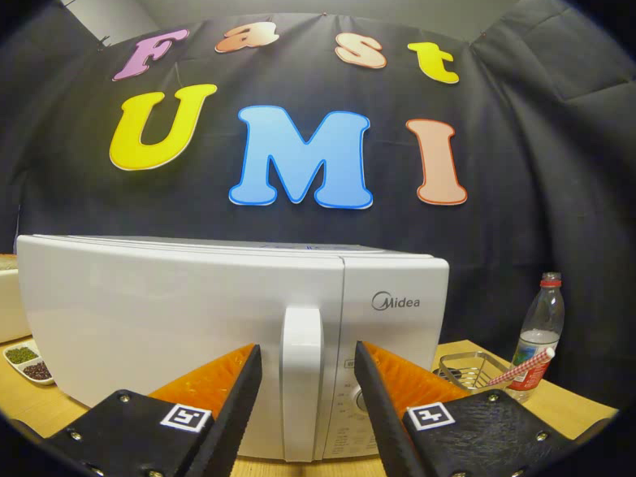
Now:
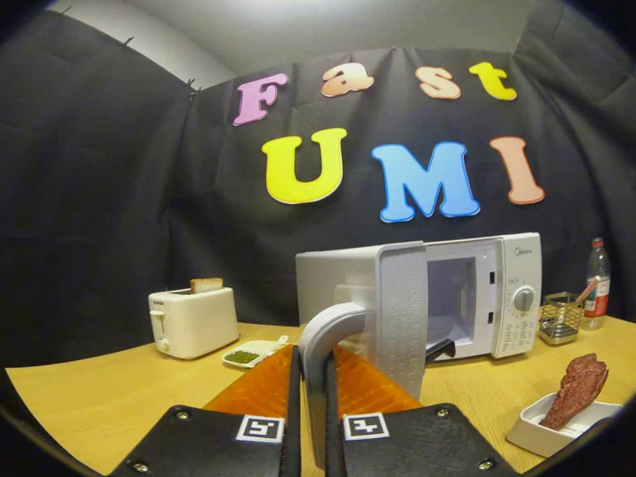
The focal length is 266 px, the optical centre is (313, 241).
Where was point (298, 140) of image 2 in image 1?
[161, 96]
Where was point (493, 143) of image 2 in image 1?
[410, 124]
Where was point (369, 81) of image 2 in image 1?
[272, 38]
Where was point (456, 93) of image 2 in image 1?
[379, 63]
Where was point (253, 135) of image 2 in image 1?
[124, 91]
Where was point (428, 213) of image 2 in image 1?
[296, 198]
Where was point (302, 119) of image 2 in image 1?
[178, 74]
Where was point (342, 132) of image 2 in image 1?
[212, 88]
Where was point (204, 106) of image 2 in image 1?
[100, 61]
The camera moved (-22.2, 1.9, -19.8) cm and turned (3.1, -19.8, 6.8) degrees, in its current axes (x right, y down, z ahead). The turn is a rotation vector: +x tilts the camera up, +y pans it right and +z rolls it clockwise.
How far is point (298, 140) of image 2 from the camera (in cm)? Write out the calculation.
In image 1: (161, 96)
Lens distortion: too large to triangulate
Estimated depth ≈ 94.9 cm
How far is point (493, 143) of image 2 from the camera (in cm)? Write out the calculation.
In image 1: (410, 124)
Lens distortion: too large to triangulate
Estimated depth ≈ 73.7 cm
